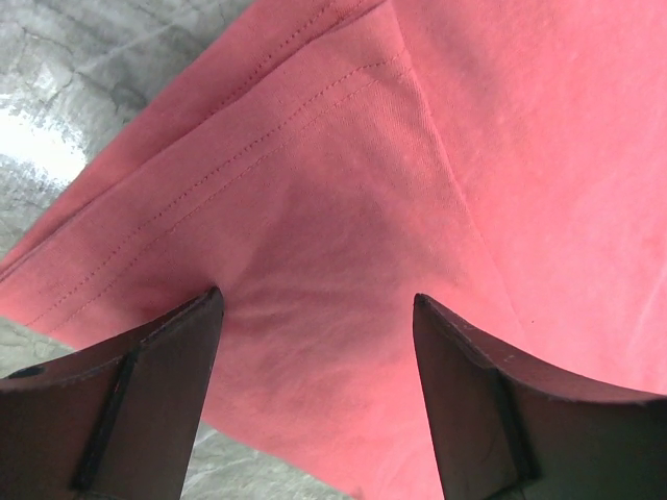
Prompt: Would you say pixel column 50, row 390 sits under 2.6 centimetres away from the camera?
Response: No

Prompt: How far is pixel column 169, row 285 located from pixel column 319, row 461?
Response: 13.9 centimetres

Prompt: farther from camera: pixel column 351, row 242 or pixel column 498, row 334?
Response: Pixel column 498, row 334

